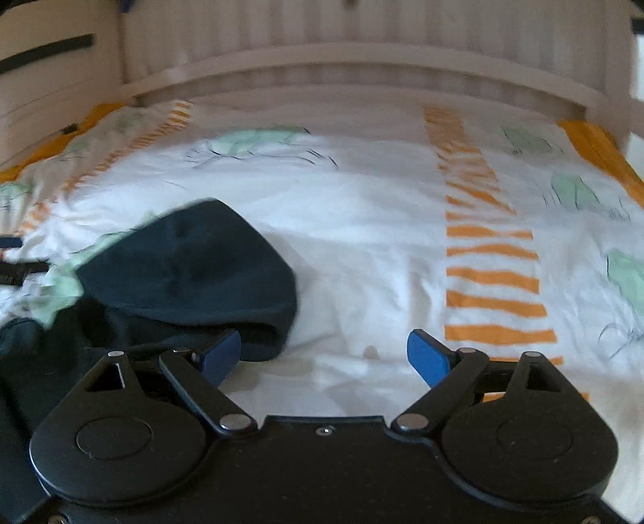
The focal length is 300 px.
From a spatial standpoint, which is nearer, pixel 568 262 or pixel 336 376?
pixel 336 376

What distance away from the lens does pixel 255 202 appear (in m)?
0.373

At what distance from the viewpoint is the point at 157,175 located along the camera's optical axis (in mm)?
489

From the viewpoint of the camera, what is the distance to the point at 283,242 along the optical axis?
31.0 centimetres

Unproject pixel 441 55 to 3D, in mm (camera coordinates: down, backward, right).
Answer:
(-588, -655, 327)

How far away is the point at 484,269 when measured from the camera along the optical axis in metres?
0.248

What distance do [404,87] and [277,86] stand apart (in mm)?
410

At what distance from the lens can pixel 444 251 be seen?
273 mm

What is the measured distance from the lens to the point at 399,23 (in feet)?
2.133

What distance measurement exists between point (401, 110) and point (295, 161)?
0.411 meters

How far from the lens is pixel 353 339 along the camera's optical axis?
8.01 inches

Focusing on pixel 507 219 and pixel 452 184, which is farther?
pixel 452 184

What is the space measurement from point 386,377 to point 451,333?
63mm

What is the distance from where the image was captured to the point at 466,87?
707mm

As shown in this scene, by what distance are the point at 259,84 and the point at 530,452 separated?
108.0 centimetres

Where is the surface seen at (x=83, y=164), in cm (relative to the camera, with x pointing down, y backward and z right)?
(-27.4, -59.6, -67.3)

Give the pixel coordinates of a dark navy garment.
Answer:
[188, 270]

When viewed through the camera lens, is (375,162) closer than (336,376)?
No

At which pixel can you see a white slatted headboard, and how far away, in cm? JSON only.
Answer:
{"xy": [362, 53], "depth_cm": 71.4}
